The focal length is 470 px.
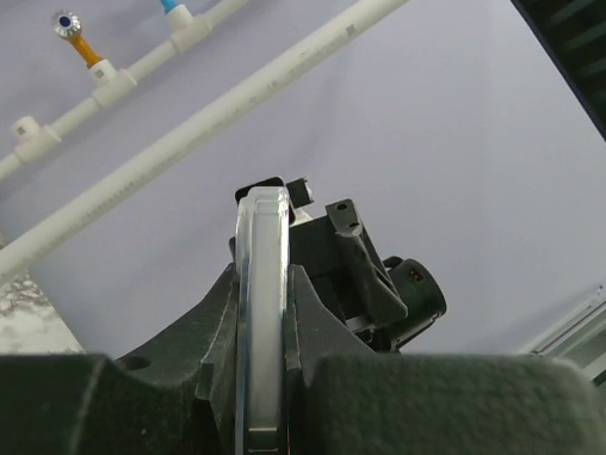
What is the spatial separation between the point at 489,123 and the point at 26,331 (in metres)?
0.801

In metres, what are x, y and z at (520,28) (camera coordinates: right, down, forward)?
(0.374, -0.343, 0.799)

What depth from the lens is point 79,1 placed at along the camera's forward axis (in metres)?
0.774

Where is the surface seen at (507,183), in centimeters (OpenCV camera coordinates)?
(35.4, -7.7, 81.6)

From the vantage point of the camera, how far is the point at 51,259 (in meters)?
0.793

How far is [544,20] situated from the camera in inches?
97.37

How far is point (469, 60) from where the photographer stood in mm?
799

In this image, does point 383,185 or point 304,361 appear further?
point 383,185

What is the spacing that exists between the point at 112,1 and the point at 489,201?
2.409ft

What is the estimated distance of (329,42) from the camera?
0.391m

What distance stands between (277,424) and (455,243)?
769mm

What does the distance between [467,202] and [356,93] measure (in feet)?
0.880

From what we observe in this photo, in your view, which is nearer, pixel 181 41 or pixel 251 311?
pixel 251 311

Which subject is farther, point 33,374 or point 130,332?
point 130,332

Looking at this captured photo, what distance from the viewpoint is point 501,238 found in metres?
0.821

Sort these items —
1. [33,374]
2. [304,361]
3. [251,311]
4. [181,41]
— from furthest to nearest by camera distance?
[181,41] → [251,311] → [304,361] → [33,374]

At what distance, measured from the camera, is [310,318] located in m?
0.098

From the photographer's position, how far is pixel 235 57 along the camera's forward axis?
0.788m

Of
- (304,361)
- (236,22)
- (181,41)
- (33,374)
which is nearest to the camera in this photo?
(33,374)

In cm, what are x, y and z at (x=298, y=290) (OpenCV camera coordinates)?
(-0.1, 1.6, 11.7)

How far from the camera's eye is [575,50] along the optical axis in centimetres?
243.9

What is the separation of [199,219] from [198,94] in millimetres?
213

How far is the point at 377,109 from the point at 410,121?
0.200 ft
